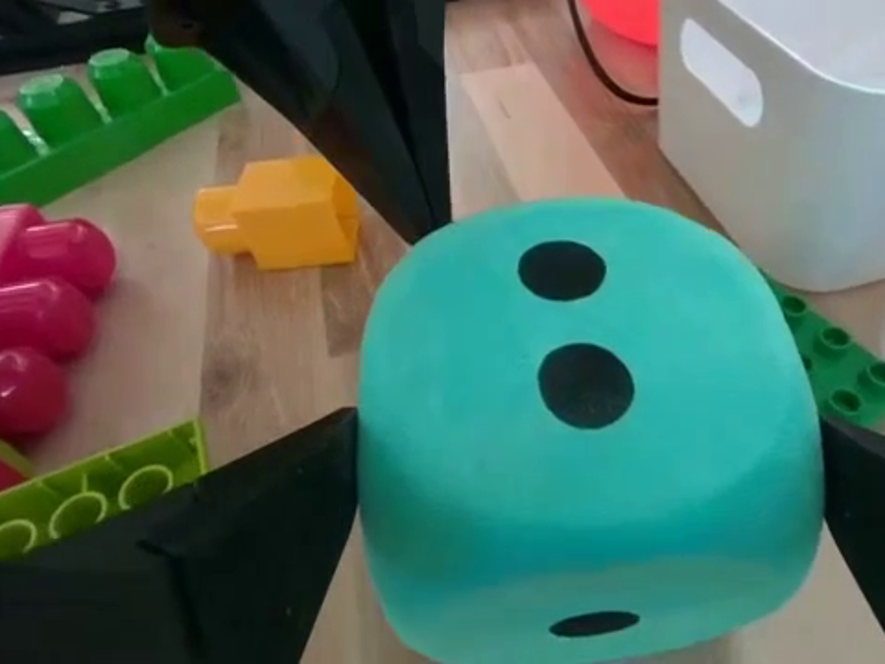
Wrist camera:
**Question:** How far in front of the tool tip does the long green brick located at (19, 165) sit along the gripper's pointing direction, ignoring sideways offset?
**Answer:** Looks like 17.6 centimetres.

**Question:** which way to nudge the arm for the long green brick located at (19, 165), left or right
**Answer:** Left, judging by the image.

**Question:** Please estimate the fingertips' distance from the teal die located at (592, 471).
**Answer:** The gap is 1.5 centimetres.

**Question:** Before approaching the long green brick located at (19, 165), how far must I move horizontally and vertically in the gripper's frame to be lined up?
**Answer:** It's 23.8 centimetres left and 3.3 centimetres up in the gripper's frame.

